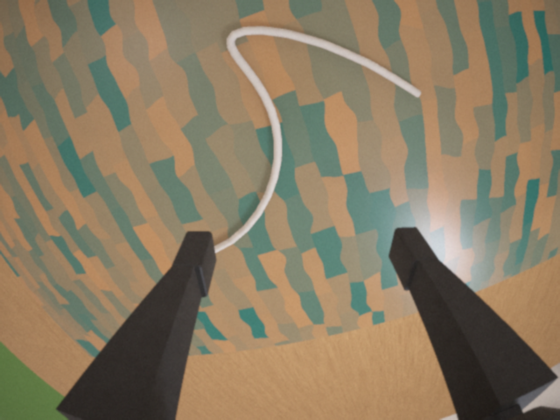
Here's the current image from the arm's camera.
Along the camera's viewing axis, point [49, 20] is 158 millimetres out.
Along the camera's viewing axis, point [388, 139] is 216 millimetres out.
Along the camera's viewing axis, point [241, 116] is 210 millimetres out.
